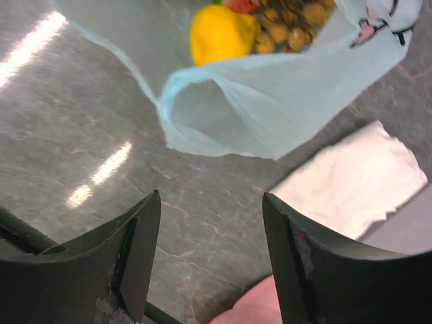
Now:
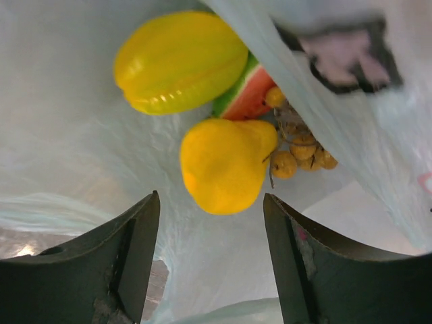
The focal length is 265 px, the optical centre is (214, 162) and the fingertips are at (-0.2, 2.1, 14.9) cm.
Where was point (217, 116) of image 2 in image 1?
[219, 3]
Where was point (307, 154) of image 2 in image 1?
[282, 36]
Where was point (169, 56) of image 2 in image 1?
out of view
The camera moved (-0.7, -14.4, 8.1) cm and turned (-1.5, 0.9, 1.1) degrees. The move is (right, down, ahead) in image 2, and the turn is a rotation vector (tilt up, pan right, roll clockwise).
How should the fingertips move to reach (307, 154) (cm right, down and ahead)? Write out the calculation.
Match in image 1: (282, 36)
Lens distortion: small
Corrected for the turn = (282, 36) rotated by (1.5, -0.9, -1.1) degrees = (276, 27)
Disparity in y = 27 - 154 = -127 px
Pixels from centre = 27 - 162 = -135 px
Depth = (focal length * move down - pixels from centre * move ahead) / disparity = (265 * (-14.4) - (-135) * 8.1) / (-127) = (-3816 - (-1093.5)) / (-127) = -2722.5 / (-127) = 21.4 cm
Right of the camera = (x - centre x) * depth / focal length = (307 - 214) * 21.4 / 265 = 7.5 cm
Down from the camera = (y - centre y) * depth / focal length = (154 - 162) * 21.4 / 265 = -0.6 cm
From the fingertips = (right, down, depth) - fingertips = (7.5, -0.6, 21.4) - (-0.2, 2.1, 14.9) = (7.7, -2.7, 6.5) cm
Between the fingers? no
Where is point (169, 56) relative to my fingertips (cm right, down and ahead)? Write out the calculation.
Match in image 1: out of view, so can't triangulate
Estimated depth: about 16.8 cm
Right of the camera = (x - centre x) * depth / focal length = (169 - 214) * 16.8 / 265 = -2.9 cm
Down from the camera = (y - centre y) * depth / focal length = (56 - 162) * 16.8 / 265 = -6.7 cm
From the fingertips = (right, down, depth) - fingertips = (-2.9, -6.7, 16.8) - (-0.2, 2.1, 14.9) = (-2.7, -8.8, 1.9) cm
Between the fingers? no
